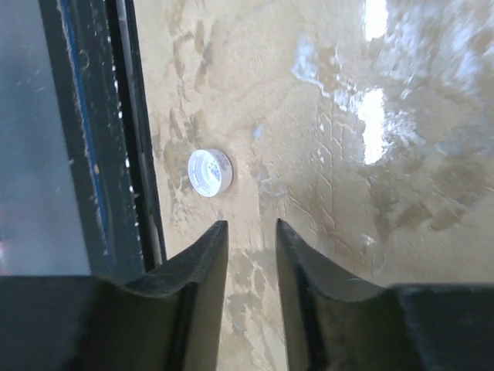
Along where the gripper points, the separation between its tips and the white cap is 6 cm.
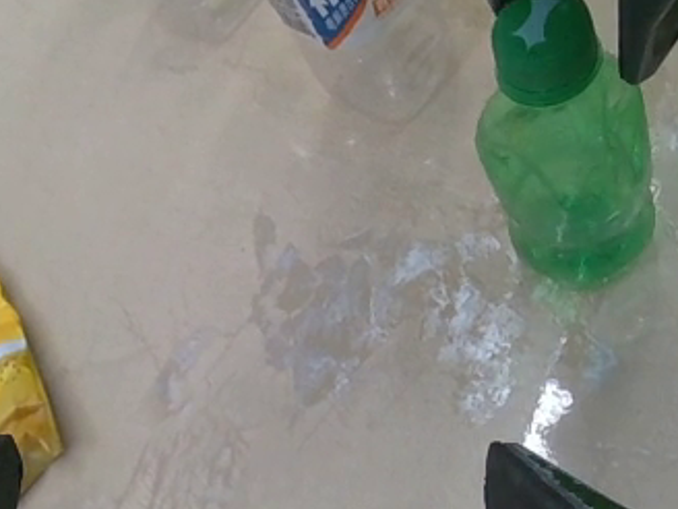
Along where the gripper points, the separation between its tips and the green cap is 14 cm.
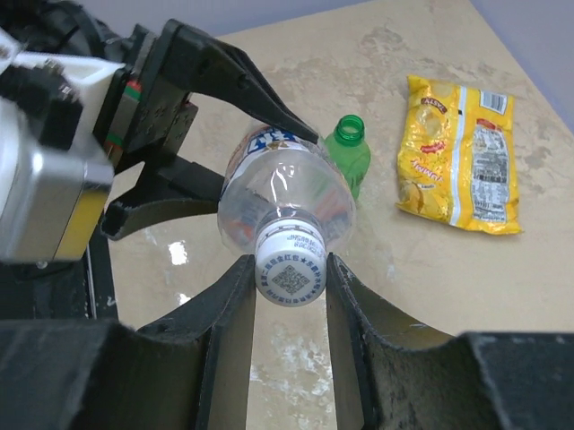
Along where the gripper points, the separation between its tips and the green plastic bottle is 21 cm.
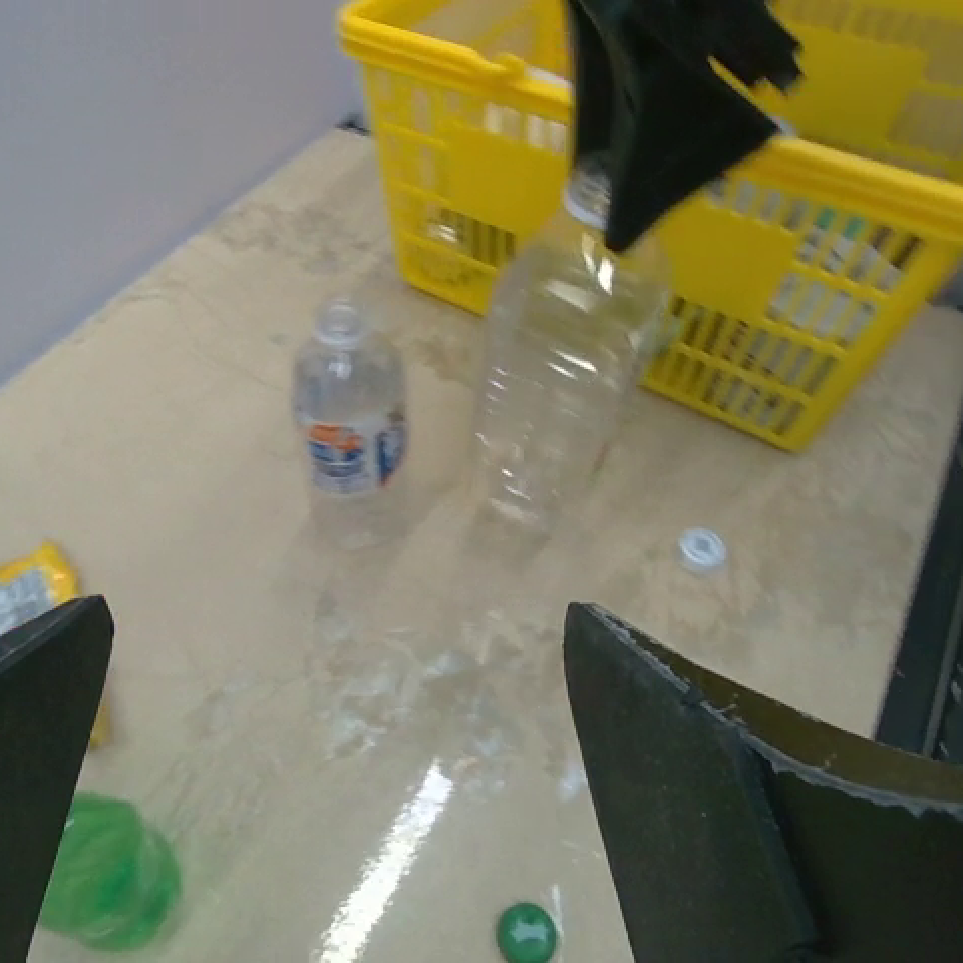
Along where the gripper points, the separation between its tips and the white cap located at (344,326) is 27 cm.
